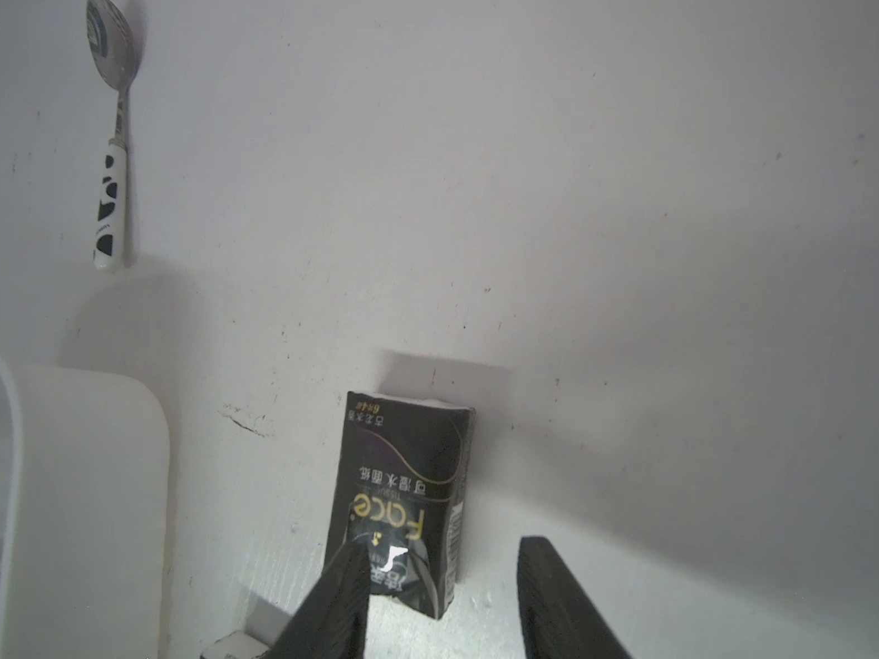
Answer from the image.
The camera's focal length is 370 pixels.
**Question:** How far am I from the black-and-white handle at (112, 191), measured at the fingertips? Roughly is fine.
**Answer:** 27 cm

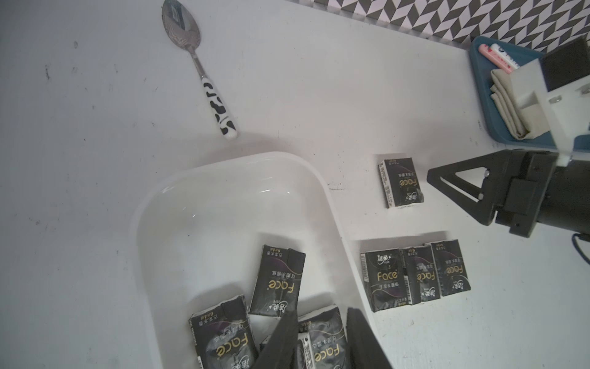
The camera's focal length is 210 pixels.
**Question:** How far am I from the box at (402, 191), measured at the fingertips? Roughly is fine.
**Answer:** 24 cm

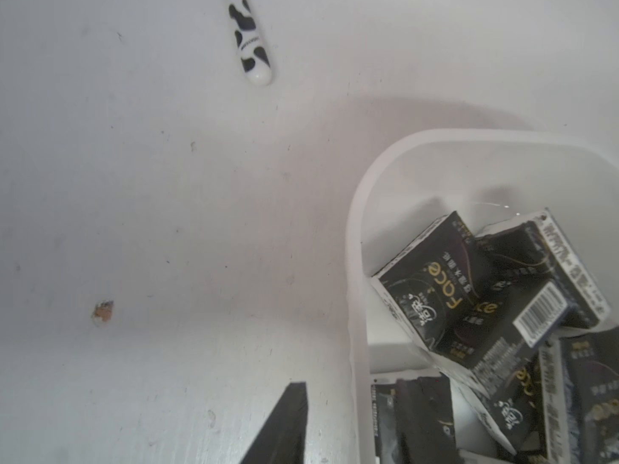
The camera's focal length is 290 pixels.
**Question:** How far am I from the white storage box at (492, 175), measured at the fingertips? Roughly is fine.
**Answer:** 16 cm

